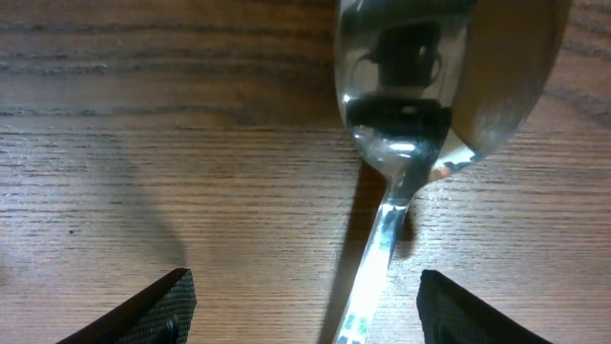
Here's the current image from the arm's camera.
Q1. Camera-to-point [567, 182] range?
a. 19.5 centimetres
b. 9.0 centimetres
c. 4.1 centimetres
d. 42.4 centimetres
A1. b

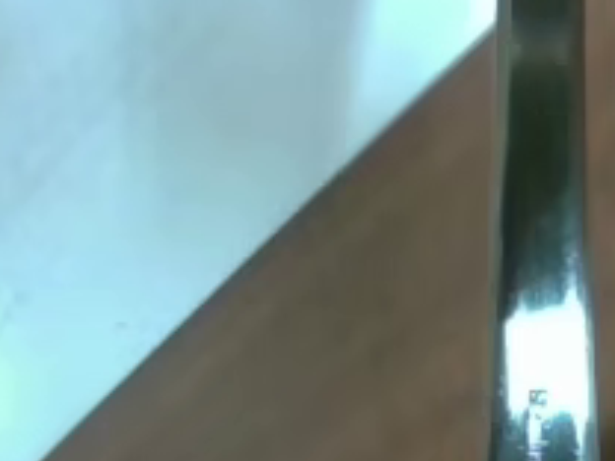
Q2. Camera-to-point [107, 101] range?
a. 17.8 centimetres
b. 61.3 centimetres
c. 33.0 centimetres
A2. c

